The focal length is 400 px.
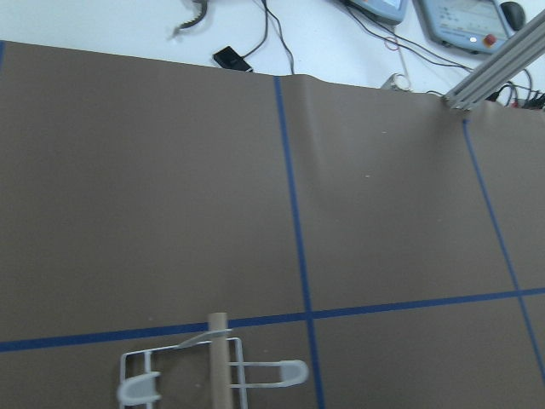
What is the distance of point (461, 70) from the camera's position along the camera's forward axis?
1045 millimetres

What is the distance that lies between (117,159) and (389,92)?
51.0cm

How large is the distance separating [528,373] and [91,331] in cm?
64.1

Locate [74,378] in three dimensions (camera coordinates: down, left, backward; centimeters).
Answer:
(18.1, 20.8, -41.4)

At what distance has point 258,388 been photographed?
0.47 meters

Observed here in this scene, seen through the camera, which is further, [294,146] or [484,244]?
[484,244]

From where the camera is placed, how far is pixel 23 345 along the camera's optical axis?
41.0 cm

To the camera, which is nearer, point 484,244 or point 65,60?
point 65,60

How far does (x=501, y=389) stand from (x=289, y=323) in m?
0.35

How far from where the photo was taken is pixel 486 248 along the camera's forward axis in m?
0.69

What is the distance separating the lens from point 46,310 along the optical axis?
429mm

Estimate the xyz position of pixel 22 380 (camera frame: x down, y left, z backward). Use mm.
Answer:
(177, 254, -398)

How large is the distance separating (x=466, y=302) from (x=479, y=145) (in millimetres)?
334

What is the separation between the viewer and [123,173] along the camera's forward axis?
51.6cm

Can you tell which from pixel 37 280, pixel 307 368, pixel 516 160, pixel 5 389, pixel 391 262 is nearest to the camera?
pixel 5 389

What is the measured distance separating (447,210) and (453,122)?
20.5 cm

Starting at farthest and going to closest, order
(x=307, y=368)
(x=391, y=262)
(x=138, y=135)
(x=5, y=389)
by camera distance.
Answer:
1. (x=391, y=262)
2. (x=138, y=135)
3. (x=307, y=368)
4. (x=5, y=389)

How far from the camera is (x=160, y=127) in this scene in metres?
0.56

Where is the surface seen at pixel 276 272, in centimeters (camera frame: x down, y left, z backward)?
(9.0, -0.5, -53.7)

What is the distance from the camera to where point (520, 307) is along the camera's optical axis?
664 mm

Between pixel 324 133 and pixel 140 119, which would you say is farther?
pixel 324 133

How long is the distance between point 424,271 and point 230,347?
332 mm

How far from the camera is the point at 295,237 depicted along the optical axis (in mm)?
568
